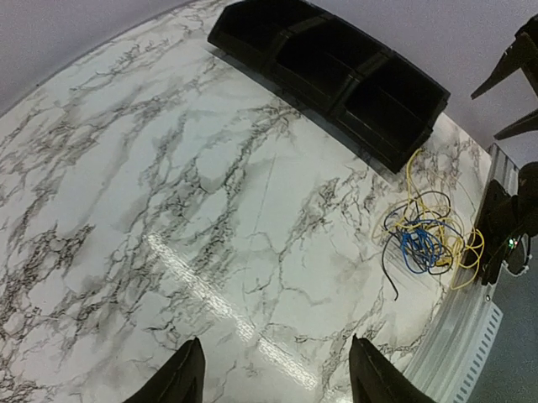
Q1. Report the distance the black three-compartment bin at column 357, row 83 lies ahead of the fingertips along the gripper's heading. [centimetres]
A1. 30.8 centimetres

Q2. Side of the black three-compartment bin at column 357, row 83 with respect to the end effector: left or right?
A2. Right

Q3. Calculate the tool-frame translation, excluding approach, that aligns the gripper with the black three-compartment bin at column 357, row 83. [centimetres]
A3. Right: 10.6 centimetres, then up: 9.4 centimetres

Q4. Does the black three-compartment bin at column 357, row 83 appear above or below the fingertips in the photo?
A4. Above

